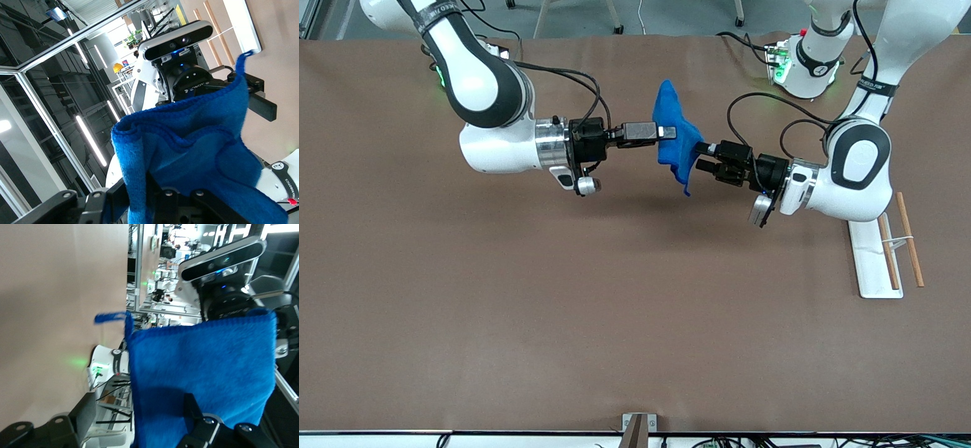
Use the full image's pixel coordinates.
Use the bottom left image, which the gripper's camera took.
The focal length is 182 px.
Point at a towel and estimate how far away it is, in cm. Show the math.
Pixel: (205, 359)
Edges: (130, 380), (274, 376)
Apparent size = sqrt((274 - 130)**2 + (380 - 376)**2) = 144 px
Real size ~ 12.5 cm
Distance from the camera = focal length * real size / apparent size = 182 * 12.5 / 144 = 15.8 cm
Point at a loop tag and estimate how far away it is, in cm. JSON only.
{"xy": [109, 317], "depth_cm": 15.3}
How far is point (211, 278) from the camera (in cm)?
27.0
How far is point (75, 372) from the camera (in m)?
0.753
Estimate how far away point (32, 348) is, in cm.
48.5
